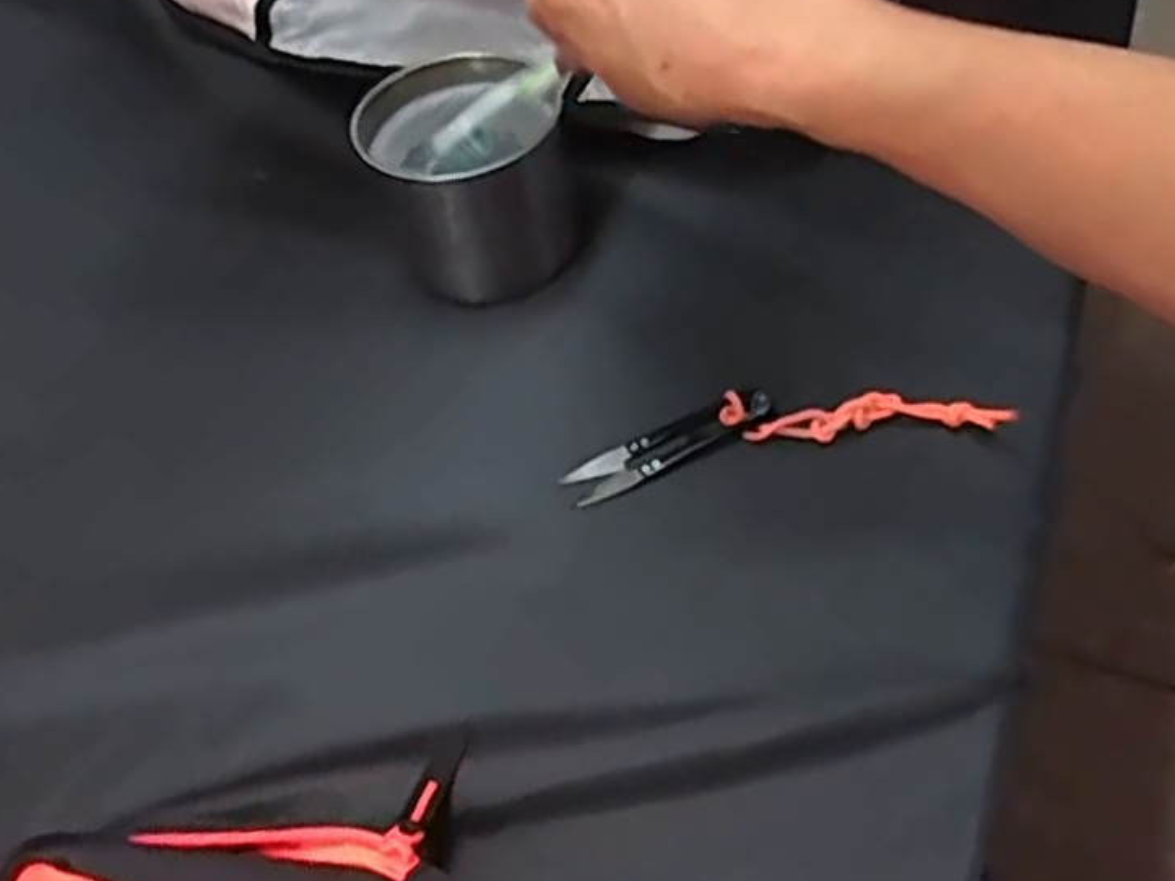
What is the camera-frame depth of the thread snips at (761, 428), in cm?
49.2
